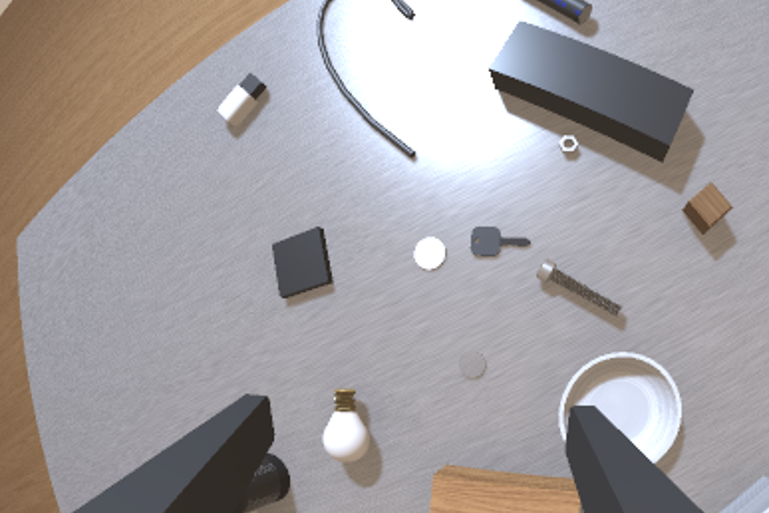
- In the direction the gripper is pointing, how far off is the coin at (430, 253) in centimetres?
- The forward distance from the fingertips along the tool axis to the coin at (430, 253) is 25.2 cm.
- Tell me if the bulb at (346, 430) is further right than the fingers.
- nope
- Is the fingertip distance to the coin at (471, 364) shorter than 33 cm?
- yep
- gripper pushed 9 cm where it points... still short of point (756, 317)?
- yep
